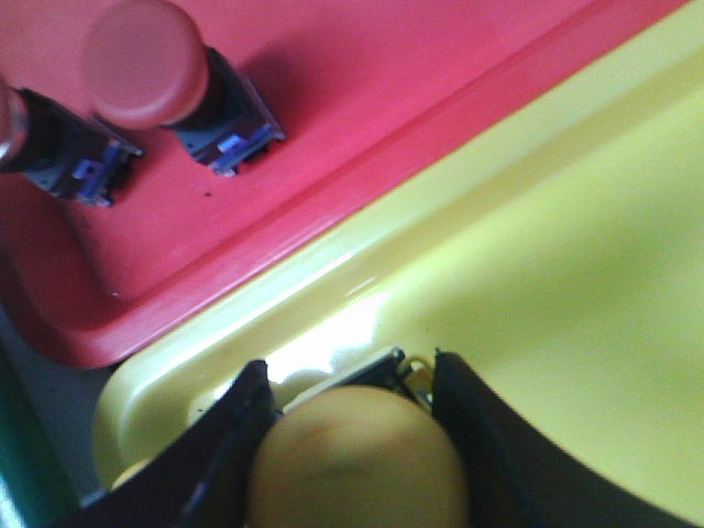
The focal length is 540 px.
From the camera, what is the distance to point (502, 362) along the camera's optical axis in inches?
8.19

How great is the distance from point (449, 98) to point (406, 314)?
85 mm

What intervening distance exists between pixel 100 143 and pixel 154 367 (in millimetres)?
88

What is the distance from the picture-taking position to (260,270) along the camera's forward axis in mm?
197

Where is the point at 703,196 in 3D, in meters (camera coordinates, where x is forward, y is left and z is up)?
(0.198, -0.129, 0.020)

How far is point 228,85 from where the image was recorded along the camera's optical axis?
0.19 m

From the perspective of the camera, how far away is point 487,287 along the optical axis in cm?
21.0

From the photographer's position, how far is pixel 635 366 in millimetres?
200

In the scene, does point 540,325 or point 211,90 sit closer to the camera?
point 211,90

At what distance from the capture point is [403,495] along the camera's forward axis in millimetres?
87

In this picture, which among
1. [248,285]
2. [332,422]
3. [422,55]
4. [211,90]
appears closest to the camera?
[332,422]

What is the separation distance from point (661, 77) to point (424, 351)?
126 millimetres

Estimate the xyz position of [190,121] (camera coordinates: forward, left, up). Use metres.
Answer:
(0.176, 0.051, 0.042)

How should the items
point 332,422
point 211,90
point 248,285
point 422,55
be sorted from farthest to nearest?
point 422,55, point 248,285, point 211,90, point 332,422

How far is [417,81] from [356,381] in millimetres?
122

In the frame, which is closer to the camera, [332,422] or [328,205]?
[332,422]

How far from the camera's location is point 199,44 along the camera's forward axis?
0.510 feet

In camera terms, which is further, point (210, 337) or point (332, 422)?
point (210, 337)

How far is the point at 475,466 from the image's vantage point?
85 millimetres

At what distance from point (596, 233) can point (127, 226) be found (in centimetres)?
19.3

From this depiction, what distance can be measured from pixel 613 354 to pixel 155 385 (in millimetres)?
170

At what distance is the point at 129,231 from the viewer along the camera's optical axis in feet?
0.78

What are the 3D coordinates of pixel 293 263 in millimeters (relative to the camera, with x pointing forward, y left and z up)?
(194, 20, -4)
